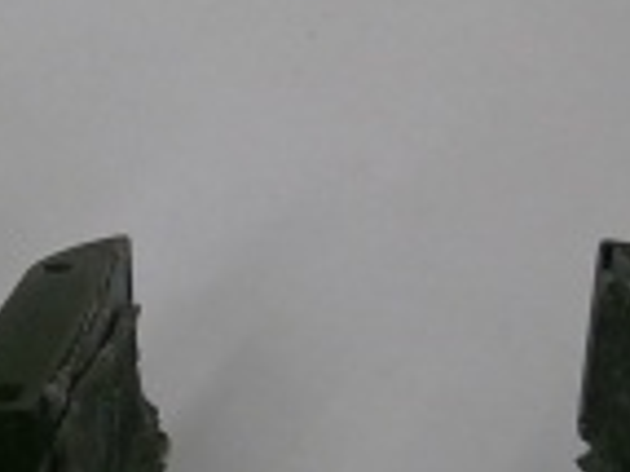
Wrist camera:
**Estimate, in the real 3D scene, the distance from the spot at (310, 403) to the spot at (557, 266). [centimeters] Digits only.**
5.7

**The spot at (350, 11) is how far from the camera in centimeters? Digits only.**
19.6

**What's the depth to the spot at (270, 147) in centimeters? Digits only.**
17.3

**How far away from the viewer does the spot at (367, 399) sit in centimeters? Digits only.**
15.3

**Which of these two is further from the camera: the spot at (222, 381), the spot at (557, 266)?**
spot at (557, 266)

**What is the depth value of the spot at (310, 403) in centimeters? Digits only.**
15.0

**What's the distance to the spot at (464, 33) from the camera position in centimeters? Digits only.**
20.2

